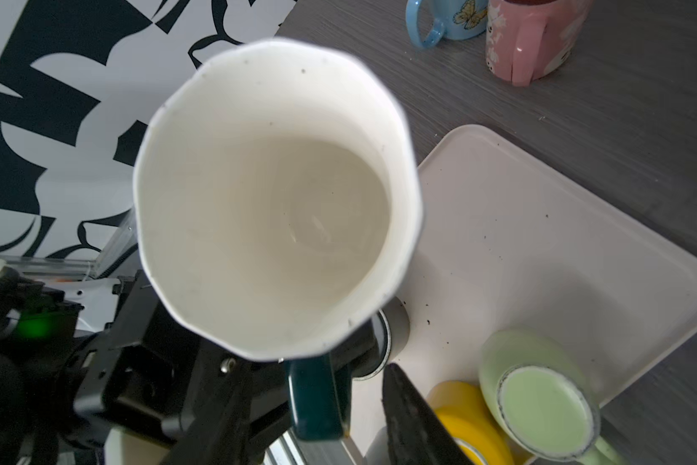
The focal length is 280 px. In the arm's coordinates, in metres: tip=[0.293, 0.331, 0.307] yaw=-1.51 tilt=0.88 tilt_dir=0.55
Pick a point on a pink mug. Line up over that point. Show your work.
Pink mug: at (549, 23)
Where the gripper would land: (433, 321)
Gap right in the picture ≈ 0.138 m
Gap up in the picture ≈ 0.243 m
Picture right, in the arm's axes = (cos(yaw), sin(yaw)) = (cos(-1.51), sin(-1.51)) = (0.061, -0.998)
Picture up, in the arm's axes = (-sin(yaw), cos(yaw)) = (0.998, 0.061)
Move = gap right · picture right + gap up · picture up = 0.138 · (0.061, -0.998) + 0.243 · (0.998, 0.061) = (0.251, -0.123) m
Target = tip + move = (0.293, 0.331) + (0.251, -0.123) = (0.544, 0.208) m
Length of the move = √(0.251² + (-0.123)²) = 0.280 m
Already lined up (within 0.02 m)? 0.280 ≥ 0.02, so no
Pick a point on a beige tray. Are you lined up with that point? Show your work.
Beige tray: at (532, 255)
Where the gripper would land: (433, 321)
Gap right in the picture ≈ 0.108 m
Gap up in the picture ≈ 0.065 m
Picture right, in the arm's axes = (cos(yaw), sin(yaw)) = (cos(-1.51), sin(-1.51)) = (0.061, -0.998)
Picture up, in the arm's axes = (-sin(yaw), cos(yaw)) = (0.998, 0.061)
Move = gap right · picture right + gap up · picture up = 0.108 · (0.061, -0.998) + 0.065 · (0.998, 0.061) = (0.071, -0.104) m
Target = tip + move = (0.293, 0.331) + (0.071, -0.104) = (0.364, 0.227) m
Length of the move = √(0.071² + (-0.104)²) = 0.126 m
Lined up (within 0.02 m)? 0.126 ≥ 0.02, so no
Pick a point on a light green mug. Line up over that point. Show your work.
Light green mug: at (535, 388)
Where the gripper would land: (433, 321)
Gap right in the picture ≈ 0.079 m
Gap up in the picture ≈ -0.036 m
Picture right, in the arm's axes = (cos(yaw), sin(yaw)) = (cos(-1.51), sin(-1.51)) = (0.061, -0.998)
Picture up, in the arm's axes = (-sin(yaw), cos(yaw)) = (0.998, 0.061)
Move = gap right · picture right + gap up · picture up = 0.079 · (0.061, -0.998) + (-0.036) · (0.998, 0.061) = (-0.031, -0.081) m
Target = tip + move = (0.293, 0.331) + (-0.031, -0.081) = (0.262, 0.250) m
Length of the move = √((-0.031)² + (-0.081)²) = 0.087 m
Already lined up (within 0.02 m)? 0.087 ≥ 0.02, so no
